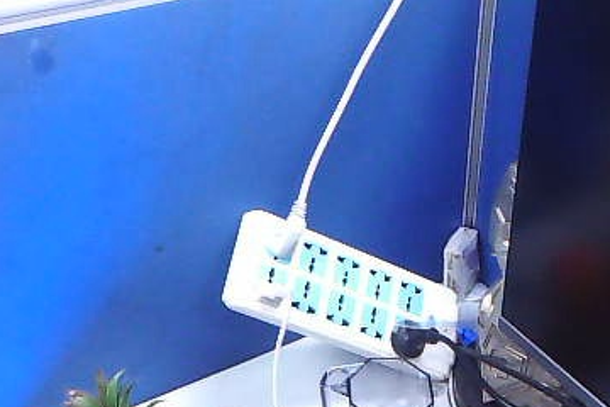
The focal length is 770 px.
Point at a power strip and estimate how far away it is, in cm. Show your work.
Position in the image: (349, 295)
Edge pixels: (322, 337), (357, 249)
Apparent size = sqrt((357 - 322)**2 + (337 - 249)**2) = 95 px
Real size ~ 10.1 cm
Distance = focal length * real size / apparent size = 770 * 10.1 / 95 = 81.9 cm
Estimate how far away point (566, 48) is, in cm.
50.6
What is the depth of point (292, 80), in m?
0.724
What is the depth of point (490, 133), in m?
0.870
